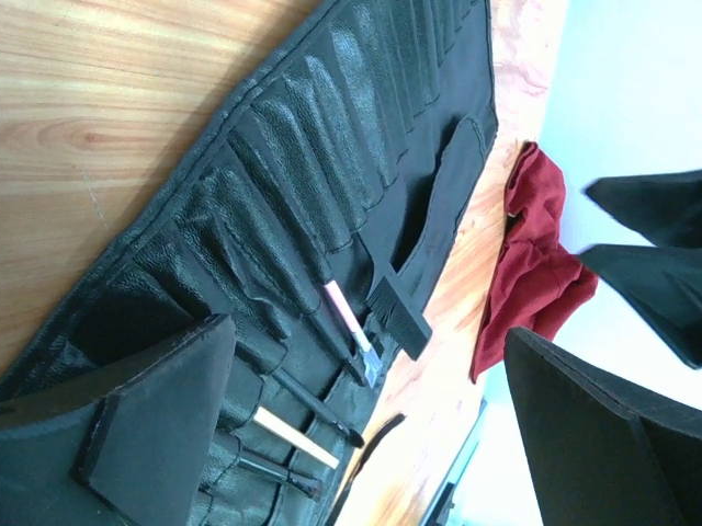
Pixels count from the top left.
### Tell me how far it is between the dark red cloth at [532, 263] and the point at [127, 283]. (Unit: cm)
58.1

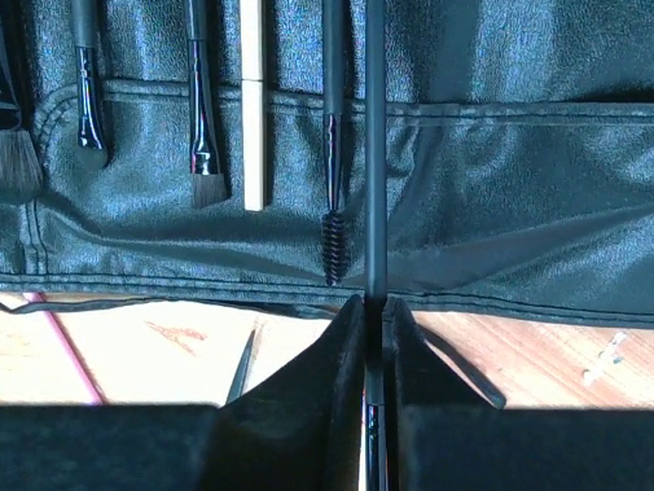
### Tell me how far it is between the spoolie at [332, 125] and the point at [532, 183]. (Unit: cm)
6.6

